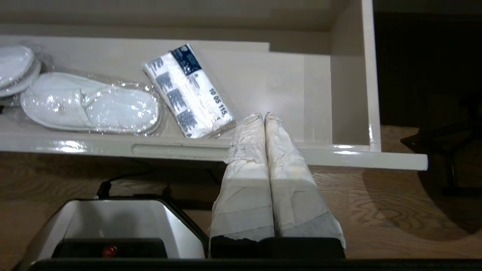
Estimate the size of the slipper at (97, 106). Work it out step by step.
Physical size ≈ 27.6 cm
Opposite edges: (21, 95), (160, 116)
Size in the image = sqrt((160 - 21)^2 + (116 - 95)^2) = 141 px
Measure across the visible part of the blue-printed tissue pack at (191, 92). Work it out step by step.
Physical size ≈ 9.6 cm
Opposite edges: (169, 107), (211, 81)
Size in the image = sqrt((211 - 169)^2 + (107 - 81)^2) = 49 px
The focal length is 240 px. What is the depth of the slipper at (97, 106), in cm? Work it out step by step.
Depth = focal length * physical size / size in the image = 240 * 27.6 / 141 = 47.0 cm
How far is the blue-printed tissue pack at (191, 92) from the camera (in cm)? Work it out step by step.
Depth = focal length * physical size / size in the image = 240 * 9.6 / 49 = 47.0 cm
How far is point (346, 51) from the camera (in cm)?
44.0
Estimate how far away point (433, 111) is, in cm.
90.5
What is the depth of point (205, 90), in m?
0.479
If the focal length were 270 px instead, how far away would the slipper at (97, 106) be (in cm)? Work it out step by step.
Depth = focal length * physical size / size in the image = 270 * 27.6 / 141 = 52.9 cm
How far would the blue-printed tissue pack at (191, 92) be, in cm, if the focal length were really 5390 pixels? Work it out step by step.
Depth = focal length * physical size / size in the image = 5390 * 9.6 / 49 = 1056.0 cm
